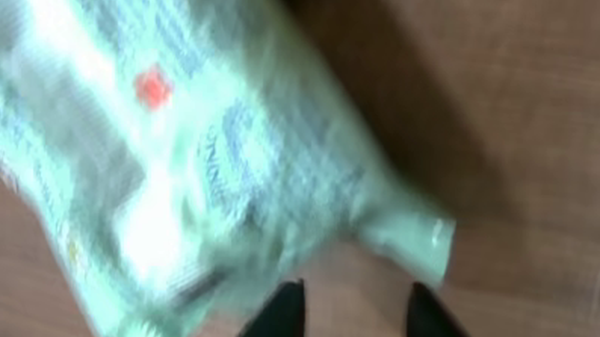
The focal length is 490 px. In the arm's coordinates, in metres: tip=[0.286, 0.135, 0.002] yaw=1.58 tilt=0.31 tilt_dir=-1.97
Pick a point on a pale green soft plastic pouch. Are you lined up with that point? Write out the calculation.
Pale green soft plastic pouch: at (142, 95)
Going straight down, the gripper lands at: (374, 261)
Offset right in the image: about -0.025 m
Offset up in the image: about 0.044 m
Image right, in the arm's axes = (cos(yaw), sin(yaw)) = (cos(1.58), sin(1.58)) = (-0.009, 1.000)
Image up, in the arm's axes = (-sin(yaw), cos(yaw)) = (-1.000, -0.009)
Move = offset right * image right + offset up * image up = -0.025 * (-0.009, 1.000) + 0.044 * (-1.000, -0.009) = (-0.044, -0.025) m
New position = tip + move = (0.286, 0.135) + (-0.044, -0.025) = (0.242, 0.110) m
Distance to move = sqrt((-0.044)^2 + (-0.025)^2) = 0.051 m
Lined up (within 0.02 m)? 0.051 >= 0.02, so no
